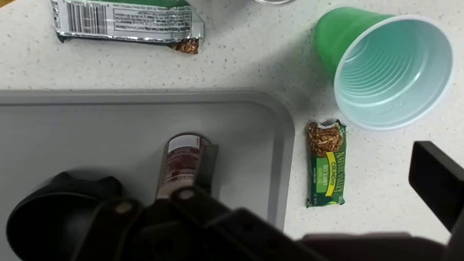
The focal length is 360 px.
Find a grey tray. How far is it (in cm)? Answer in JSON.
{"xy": [14, 136], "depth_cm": 37.5}
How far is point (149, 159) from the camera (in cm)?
40.7
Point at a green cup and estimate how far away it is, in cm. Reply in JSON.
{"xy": [384, 53], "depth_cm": 33.9}
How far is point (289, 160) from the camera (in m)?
0.413
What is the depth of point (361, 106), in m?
0.306
